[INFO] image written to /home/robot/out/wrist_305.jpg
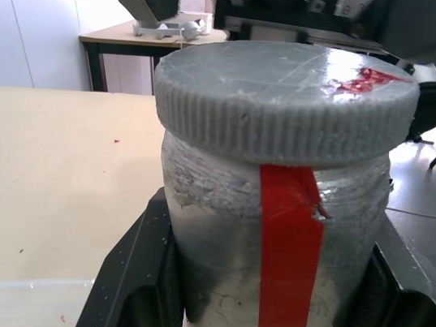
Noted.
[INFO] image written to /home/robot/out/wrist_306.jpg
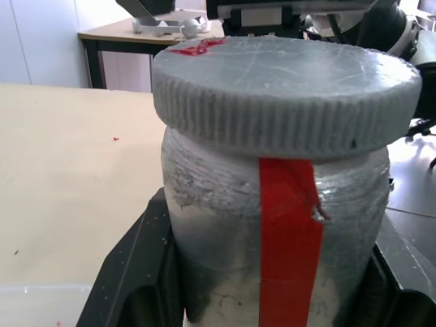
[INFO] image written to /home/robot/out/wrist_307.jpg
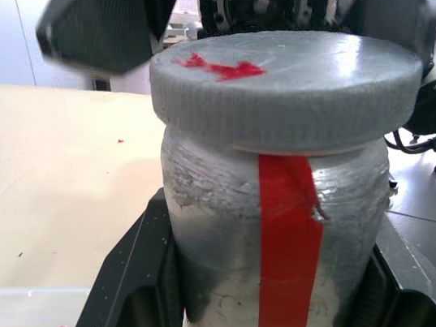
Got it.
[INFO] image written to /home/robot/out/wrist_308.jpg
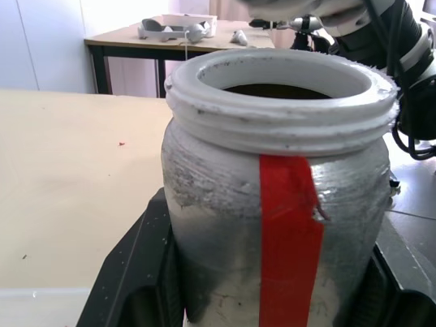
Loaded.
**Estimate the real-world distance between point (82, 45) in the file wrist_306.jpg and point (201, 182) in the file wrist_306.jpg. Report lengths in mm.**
1208 millimeters.

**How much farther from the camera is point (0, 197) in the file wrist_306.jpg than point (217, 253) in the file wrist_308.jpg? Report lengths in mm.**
288 millimeters.

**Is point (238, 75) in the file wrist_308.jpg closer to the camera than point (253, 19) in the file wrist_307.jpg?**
Yes.

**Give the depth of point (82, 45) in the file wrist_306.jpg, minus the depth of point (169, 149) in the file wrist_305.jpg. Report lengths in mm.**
1041 millimeters.

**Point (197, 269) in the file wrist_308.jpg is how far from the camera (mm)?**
63 millimeters.

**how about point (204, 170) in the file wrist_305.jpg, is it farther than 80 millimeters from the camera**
No.

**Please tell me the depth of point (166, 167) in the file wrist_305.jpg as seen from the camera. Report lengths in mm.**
63 millimeters.

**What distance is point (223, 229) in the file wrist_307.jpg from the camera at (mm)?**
56 millimeters.

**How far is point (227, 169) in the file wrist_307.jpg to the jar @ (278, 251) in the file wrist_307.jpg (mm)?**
17 millimeters.

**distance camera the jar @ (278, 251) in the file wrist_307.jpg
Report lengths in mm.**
55 millimeters.

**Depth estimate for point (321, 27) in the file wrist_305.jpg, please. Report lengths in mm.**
125 millimeters.

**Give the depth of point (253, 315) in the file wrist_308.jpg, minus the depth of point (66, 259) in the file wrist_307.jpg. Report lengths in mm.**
-209 millimeters.

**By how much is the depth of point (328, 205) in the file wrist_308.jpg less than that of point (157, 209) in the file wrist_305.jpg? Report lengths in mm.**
20 millimeters.

